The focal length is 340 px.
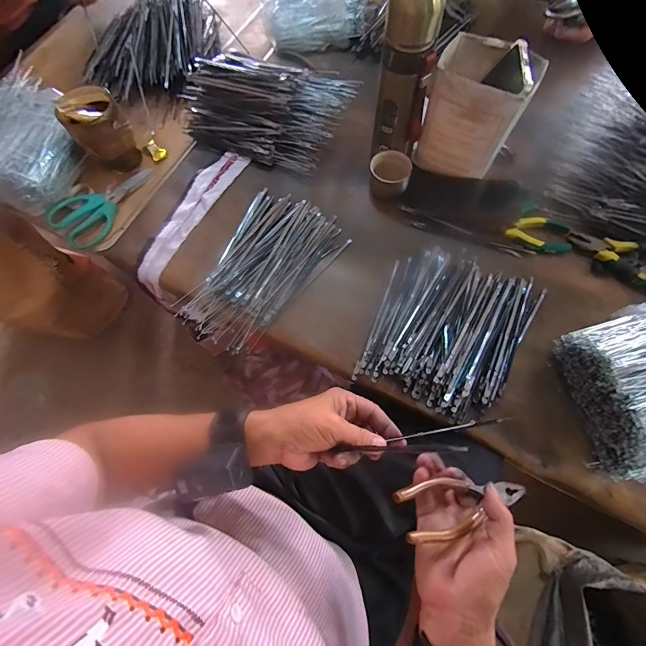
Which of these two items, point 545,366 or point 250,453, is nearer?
point 250,453

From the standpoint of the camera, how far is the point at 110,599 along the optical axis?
0.634ft

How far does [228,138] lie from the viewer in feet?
1.961

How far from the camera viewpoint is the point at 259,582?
28.7 cm

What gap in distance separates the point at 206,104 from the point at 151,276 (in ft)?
1.071

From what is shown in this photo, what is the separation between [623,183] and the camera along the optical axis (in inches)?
18.83

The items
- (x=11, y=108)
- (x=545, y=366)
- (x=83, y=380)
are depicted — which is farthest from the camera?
(x=83, y=380)

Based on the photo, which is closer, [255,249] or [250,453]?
[250,453]

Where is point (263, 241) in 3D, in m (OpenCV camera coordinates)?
(-0.092, -0.127, 0.522)

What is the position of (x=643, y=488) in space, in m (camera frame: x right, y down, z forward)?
(0.390, 0.201, 0.412)

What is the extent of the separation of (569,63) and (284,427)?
856 millimetres

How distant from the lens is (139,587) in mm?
211

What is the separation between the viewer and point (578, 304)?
1.592ft

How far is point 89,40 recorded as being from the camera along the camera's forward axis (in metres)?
0.739

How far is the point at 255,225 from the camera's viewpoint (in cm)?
54.3

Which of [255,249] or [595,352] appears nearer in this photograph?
[595,352]

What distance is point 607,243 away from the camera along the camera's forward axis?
500 mm

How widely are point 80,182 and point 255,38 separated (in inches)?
19.95

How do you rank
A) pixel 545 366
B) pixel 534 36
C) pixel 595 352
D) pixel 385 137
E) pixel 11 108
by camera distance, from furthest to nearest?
pixel 534 36 → pixel 11 108 → pixel 385 137 → pixel 545 366 → pixel 595 352

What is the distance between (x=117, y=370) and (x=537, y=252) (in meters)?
1.264

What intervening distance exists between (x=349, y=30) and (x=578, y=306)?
664mm

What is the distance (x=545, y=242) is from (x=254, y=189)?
474 mm

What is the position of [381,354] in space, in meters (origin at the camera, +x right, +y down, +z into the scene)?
(0.078, 0.042, 0.453)
